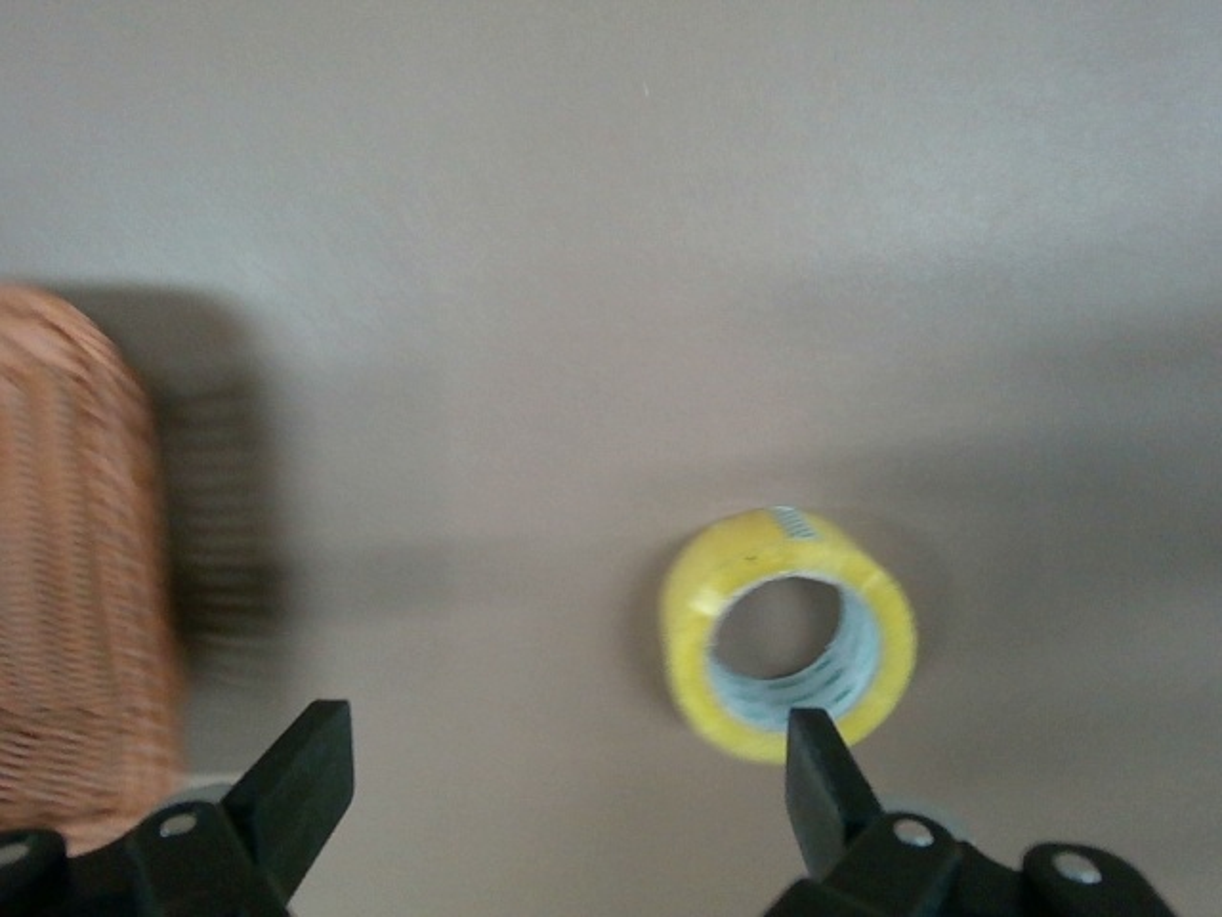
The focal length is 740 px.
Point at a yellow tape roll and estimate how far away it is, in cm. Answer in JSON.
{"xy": [753, 549], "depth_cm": 32.5}
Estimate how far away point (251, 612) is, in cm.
36.7
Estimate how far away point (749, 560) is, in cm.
32.2
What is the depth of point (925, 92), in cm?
32.4
